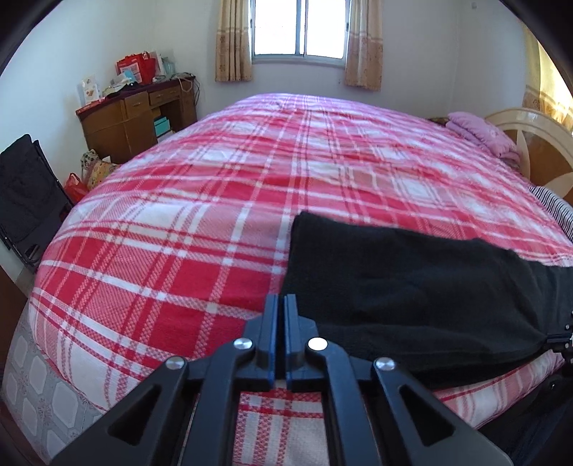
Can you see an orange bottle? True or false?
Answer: false
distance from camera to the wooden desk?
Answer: 114.9 cm
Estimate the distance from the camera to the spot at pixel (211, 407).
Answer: 4.6 cm
